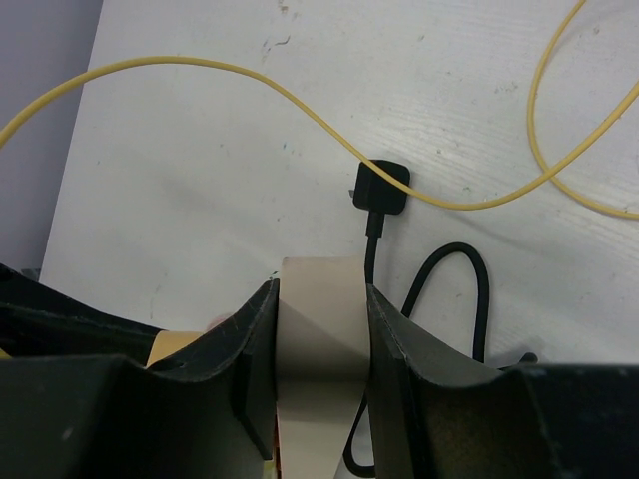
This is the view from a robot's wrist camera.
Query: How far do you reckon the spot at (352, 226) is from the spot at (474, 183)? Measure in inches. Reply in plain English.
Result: The spot at (352, 226) and the spot at (474, 183) sit about 3.7 inches from each other.
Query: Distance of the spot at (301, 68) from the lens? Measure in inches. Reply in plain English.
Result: The spot at (301, 68) is at a depth of 12.8 inches.
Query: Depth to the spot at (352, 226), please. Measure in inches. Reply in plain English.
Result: The range from the camera to the spot at (352, 226) is 11.9 inches.
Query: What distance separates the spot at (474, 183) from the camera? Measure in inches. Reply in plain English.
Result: The distance from the camera to the spot at (474, 183) is 10.0 inches.
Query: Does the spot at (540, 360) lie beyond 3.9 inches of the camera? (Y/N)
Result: Y
